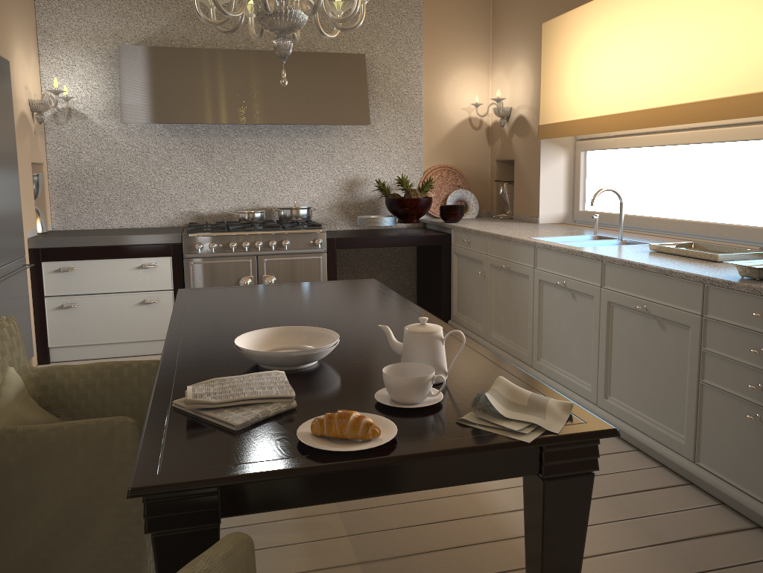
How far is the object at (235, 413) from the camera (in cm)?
144.8
